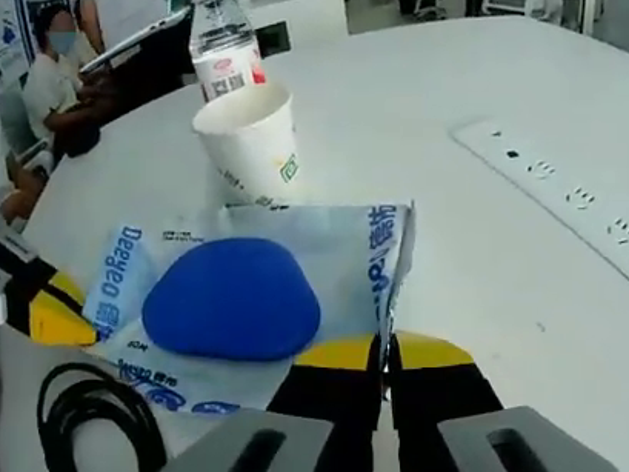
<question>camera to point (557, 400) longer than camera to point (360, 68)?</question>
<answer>No.</answer>
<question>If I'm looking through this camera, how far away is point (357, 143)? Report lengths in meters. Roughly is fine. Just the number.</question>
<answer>0.29</answer>
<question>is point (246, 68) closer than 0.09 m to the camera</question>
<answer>No.</answer>
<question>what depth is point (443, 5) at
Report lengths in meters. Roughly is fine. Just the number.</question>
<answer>3.11</answer>
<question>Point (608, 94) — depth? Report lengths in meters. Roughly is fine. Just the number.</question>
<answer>0.27</answer>
